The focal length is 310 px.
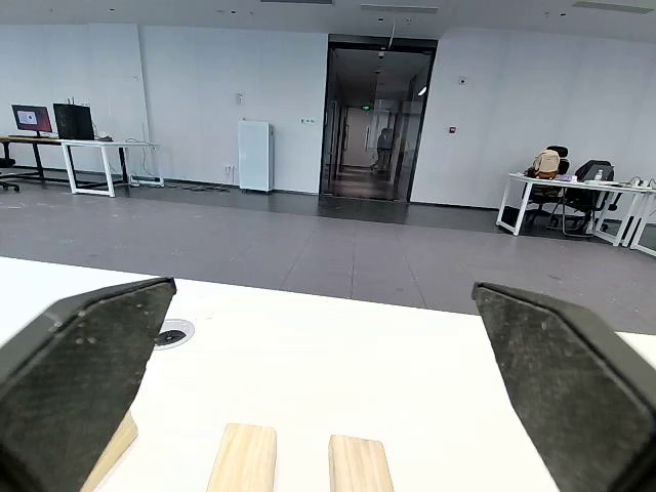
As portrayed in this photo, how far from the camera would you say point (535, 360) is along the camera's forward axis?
2.75 inches

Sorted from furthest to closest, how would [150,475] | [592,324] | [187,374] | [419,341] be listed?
[419,341] → [187,374] → [150,475] → [592,324]

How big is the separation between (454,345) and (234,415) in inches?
9.78

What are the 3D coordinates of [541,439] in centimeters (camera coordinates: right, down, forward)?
(4.7, 3.8, 6.8)

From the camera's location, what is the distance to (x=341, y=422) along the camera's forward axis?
0.245 metres

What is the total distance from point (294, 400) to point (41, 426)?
0.758 feet

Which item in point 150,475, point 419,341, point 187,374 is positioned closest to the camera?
point 150,475

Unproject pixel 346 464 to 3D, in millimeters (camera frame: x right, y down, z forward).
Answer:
(13, 127, 198)

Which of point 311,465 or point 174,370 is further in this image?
point 174,370

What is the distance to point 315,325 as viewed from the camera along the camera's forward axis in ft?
1.222

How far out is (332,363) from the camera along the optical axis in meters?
0.312

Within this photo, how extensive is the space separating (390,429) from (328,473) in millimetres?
62

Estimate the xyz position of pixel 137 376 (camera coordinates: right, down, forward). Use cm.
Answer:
(-4.8, 2.8, 7.9)

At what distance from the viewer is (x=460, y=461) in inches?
8.73

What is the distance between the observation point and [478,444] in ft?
0.778

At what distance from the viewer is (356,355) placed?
326 millimetres

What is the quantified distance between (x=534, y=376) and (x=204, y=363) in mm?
287

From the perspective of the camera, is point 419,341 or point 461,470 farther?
point 419,341

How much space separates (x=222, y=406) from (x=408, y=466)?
14.7 cm

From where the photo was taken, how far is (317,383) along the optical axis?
28.3cm

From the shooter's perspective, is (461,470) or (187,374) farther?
(187,374)

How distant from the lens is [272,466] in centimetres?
20.5
